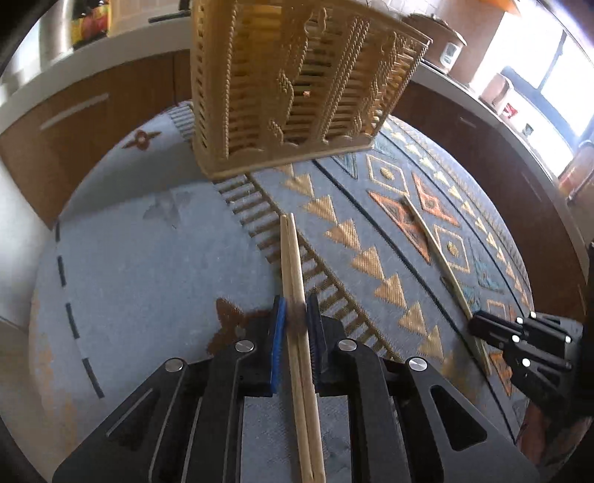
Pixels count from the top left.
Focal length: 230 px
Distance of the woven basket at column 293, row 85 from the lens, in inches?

4.6 inches.

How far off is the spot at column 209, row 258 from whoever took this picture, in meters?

0.131 meters.

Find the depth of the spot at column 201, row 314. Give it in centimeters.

11.5 centimeters.

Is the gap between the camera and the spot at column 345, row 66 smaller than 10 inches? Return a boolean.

True

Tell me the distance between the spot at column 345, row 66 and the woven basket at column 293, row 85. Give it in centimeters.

3.9 centimeters.

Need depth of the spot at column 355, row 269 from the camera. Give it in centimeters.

14.9 centimeters.

